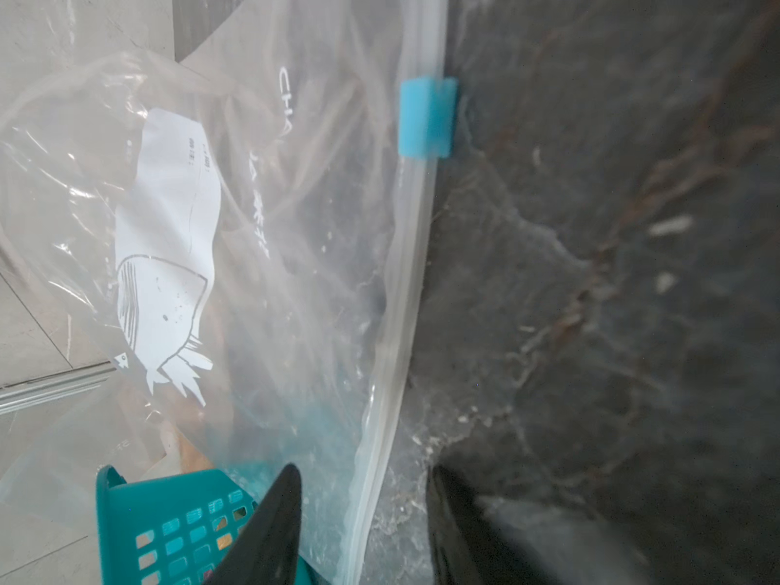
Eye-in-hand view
The sideways and vertical offset from the gripper's axis to the teal basket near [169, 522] is 0.126 metres to the left and 0.123 metres down.
Counting only the direction the gripper points, the teal basket is ahead of the jaw tips by 0.060 metres.
